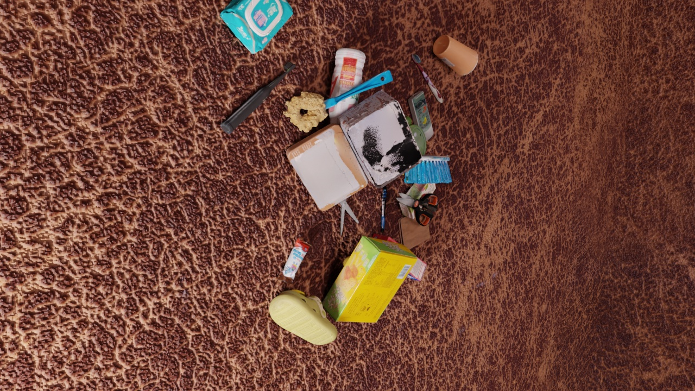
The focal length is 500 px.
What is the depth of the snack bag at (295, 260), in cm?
111.1
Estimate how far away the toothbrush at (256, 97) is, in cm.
98.8
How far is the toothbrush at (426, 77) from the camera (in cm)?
136.4
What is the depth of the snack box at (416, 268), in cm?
134.9
